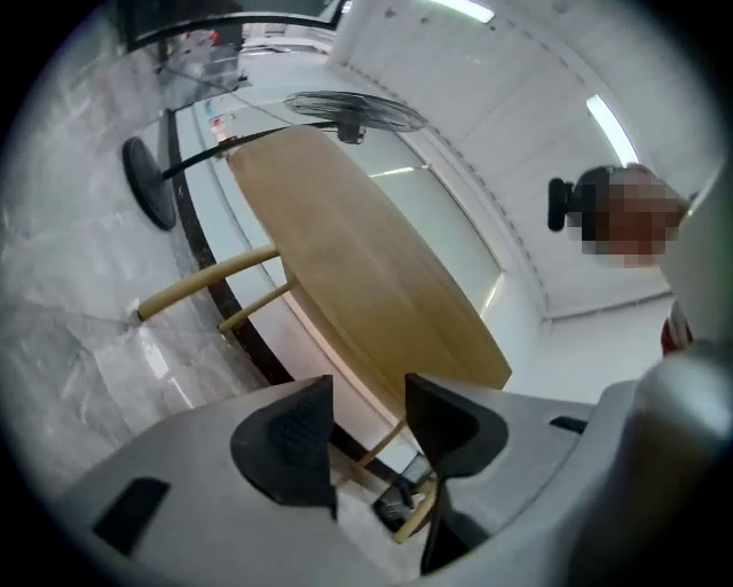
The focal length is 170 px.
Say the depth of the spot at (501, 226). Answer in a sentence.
It's roughly 1.81m from the lens.

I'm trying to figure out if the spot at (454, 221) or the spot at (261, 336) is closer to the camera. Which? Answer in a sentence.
The spot at (261, 336) sits closer.

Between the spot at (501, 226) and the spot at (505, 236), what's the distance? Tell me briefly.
roughly 0.15m

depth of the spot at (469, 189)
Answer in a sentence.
Its depth is about 1.82m.

